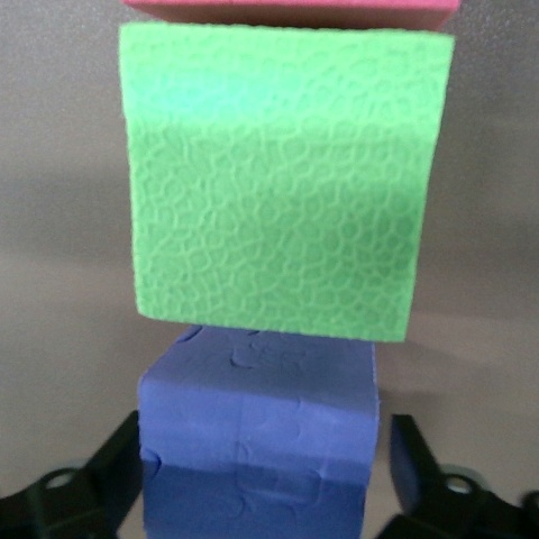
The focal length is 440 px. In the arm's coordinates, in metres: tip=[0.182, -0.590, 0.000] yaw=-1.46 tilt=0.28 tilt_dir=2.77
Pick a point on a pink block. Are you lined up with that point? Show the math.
Pink block: pixel (302, 17)
Spot straight below the gripper: (276, 425)
Gap right in the image ≈ 0.020 m
Gap up in the image ≈ 0.131 m
Image right, in the arm's axes = (cos(yaw), sin(yaw)) = (cos(-1.46), sin(-1.46)) = (0.111, -0.994)
Image up, in the arm's axes = (-sin(yaw), cos(yaw)) = (0.994, 0.111)
Move = gap right · image right + gap up · image up = 0.020 · (0.111, -0.994) + 0.131 · (0.994, 0.111) = (0.132, -0.005) m
New position = tip + move = (0.182, -0.590) + (0.132, -0.005) = (0.314, -0.595) m
Length of the move = √(0.132² + (-0.005)²) = 0.132 m
Lined up (within 0.02 m)? 0.132 ≥ 0.02, so no
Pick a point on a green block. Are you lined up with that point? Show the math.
Green block: pixel (282, 143)
Spot straight below the gripper: (276, 425)
Gap right in the image ≈ 0.016 m
Gap up in the image ≈ 0.109 m
Image right, in the arm's axes = (cos(yaw), sin(yaw)) = (cos(-1.46), sin(-1.46)) = (0.111, -0.994)
Image up, in the arm's axes = (-sin(yaw), cos(yaw)) = (0.994, 0.111)
Move = gap right · image right + gap up · image up = 0.016 · (0.111, -0.994) + 0.109 · (0.994, 0.111) = (0.110, -0.004) m
New position = tip + move = (0.182, -0.590) + (0.110, -0.004) = (0.292, -0.594) m
Length of the move = √(0.110² + (-0.004)²) = 0.110 m
Lined up (within 0.02 m)? 0.110 ≥ 0.02, so no
